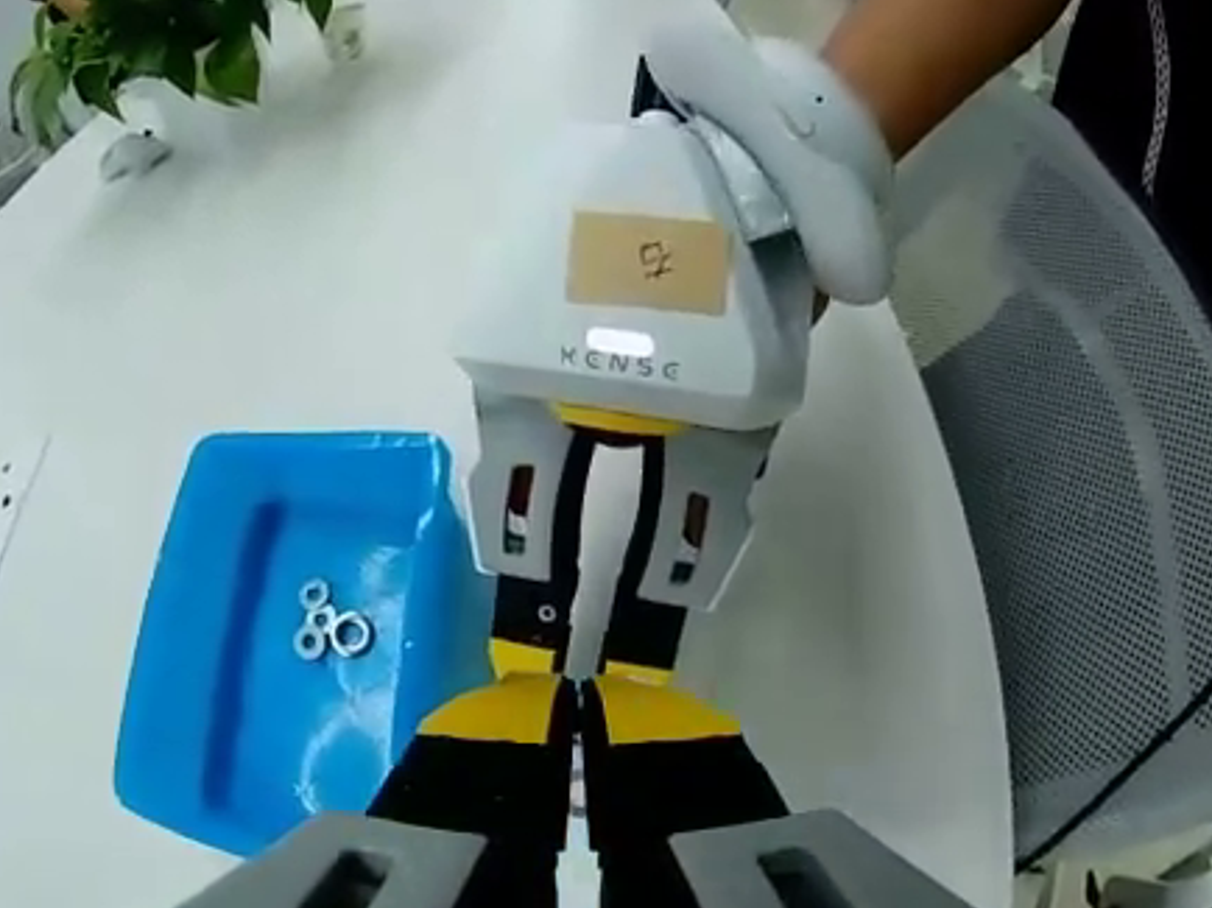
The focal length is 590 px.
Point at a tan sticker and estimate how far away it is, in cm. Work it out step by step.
Location: (626, 261)
Endpoints: (572, 256), (727, 269)
Span in pixels = sqrt((727 - 572)**2 + (269 - 256)**2) = 156 px
True span ~ 2.5 cm
Depth = focal length * true span / span in pixels = 590 * 2.5 / 156 = 9.5 cm
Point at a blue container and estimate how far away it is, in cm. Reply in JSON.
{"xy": [247, 741], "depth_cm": 19.3}
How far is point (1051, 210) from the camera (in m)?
0.25
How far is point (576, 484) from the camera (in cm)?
17.1
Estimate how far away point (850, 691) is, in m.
0.20
